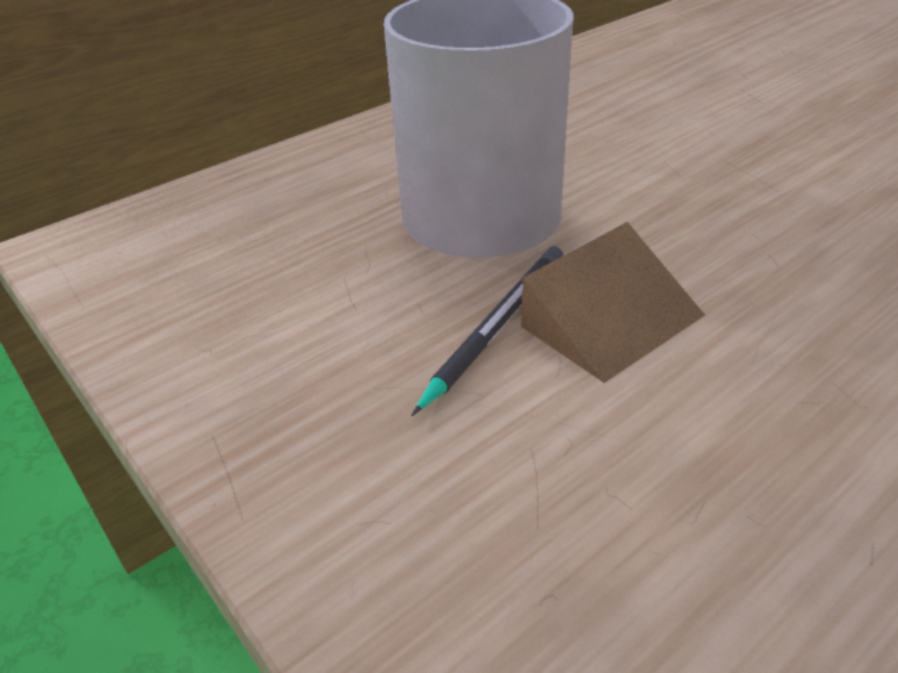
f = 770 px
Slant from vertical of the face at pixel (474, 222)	0 deg
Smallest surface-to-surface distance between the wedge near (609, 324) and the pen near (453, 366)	0.005 meters
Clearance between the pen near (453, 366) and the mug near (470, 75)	0.013 meters
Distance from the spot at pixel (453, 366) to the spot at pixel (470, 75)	0.132 meters
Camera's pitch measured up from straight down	50 deg
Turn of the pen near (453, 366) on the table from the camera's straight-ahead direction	34 deg
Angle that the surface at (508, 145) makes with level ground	90 deg
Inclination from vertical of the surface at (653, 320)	61 deg
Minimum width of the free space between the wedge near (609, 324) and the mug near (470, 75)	0.046 meters
